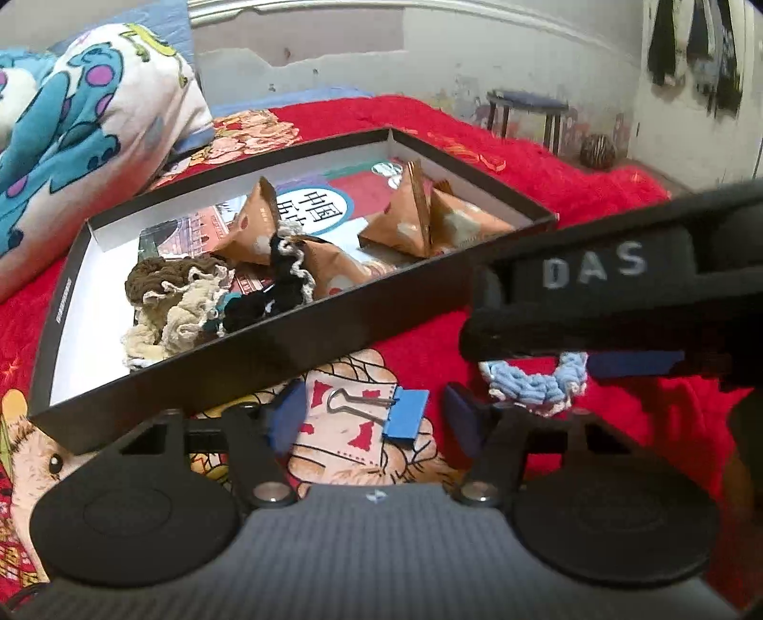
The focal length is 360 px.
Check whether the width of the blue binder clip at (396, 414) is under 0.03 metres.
Yes.
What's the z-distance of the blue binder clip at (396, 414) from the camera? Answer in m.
About 0.152 metres.
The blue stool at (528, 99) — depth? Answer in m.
About 0.995 metres.
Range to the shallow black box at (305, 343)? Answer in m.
About 0.161 metres.
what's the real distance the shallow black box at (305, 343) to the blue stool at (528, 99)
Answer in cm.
About 123.1 centimetres.
